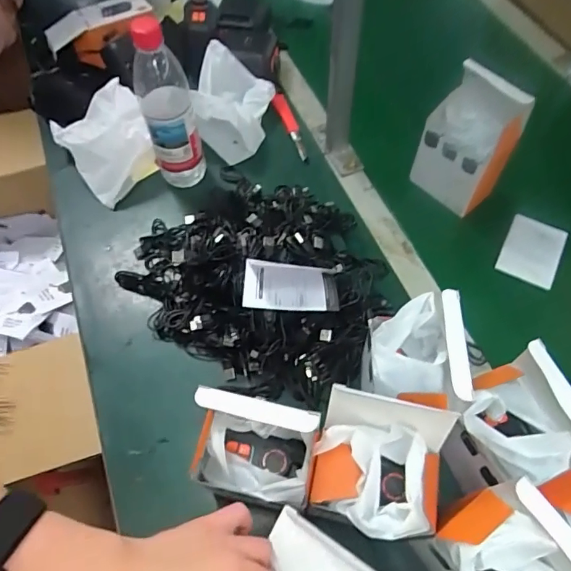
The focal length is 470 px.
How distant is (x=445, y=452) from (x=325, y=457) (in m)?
0.15

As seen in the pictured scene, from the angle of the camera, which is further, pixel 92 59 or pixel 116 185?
pixel 92 59

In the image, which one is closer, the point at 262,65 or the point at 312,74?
the point at 262,65

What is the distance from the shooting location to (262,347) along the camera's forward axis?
49.5 cm

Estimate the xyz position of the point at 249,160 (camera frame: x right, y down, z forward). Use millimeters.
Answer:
(-54, -189, 713)

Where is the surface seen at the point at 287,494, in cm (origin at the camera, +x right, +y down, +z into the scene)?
(0.2, 16.6, 37.6)

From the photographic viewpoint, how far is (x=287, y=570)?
0.34 metres

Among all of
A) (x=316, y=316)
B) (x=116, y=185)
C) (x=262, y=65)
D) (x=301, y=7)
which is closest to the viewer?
(x=316, y=316)

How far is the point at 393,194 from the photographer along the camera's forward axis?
1.21 m

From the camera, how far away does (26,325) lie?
0.75 metres

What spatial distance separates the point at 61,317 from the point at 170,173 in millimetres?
318

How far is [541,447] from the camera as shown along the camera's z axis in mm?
352

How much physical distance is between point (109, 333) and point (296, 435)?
28.6 cm

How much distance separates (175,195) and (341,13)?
1.093ft

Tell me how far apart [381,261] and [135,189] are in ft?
1.22

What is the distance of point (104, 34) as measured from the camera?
721 millimetres

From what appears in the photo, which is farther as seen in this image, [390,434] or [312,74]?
[312,74]

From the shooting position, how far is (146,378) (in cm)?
54.9

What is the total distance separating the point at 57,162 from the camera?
0.75 m

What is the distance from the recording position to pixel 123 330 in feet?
1.89

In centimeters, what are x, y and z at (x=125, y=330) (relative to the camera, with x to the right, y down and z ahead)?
(-19.6, 5.5, 57.7)

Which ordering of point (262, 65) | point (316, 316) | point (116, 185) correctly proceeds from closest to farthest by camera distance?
point (316, 316) < point (116, 185) < point (262, 65)

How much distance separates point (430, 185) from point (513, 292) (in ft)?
0.60
